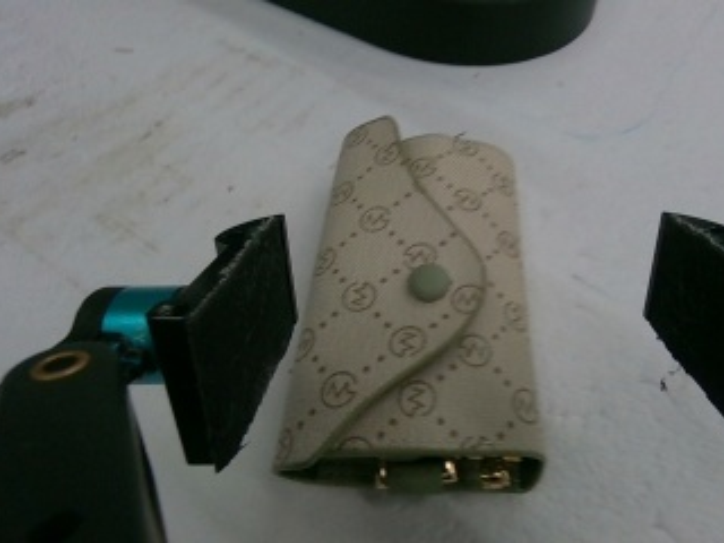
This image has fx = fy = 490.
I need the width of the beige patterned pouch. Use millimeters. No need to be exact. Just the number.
57

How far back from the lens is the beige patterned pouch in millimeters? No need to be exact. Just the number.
110

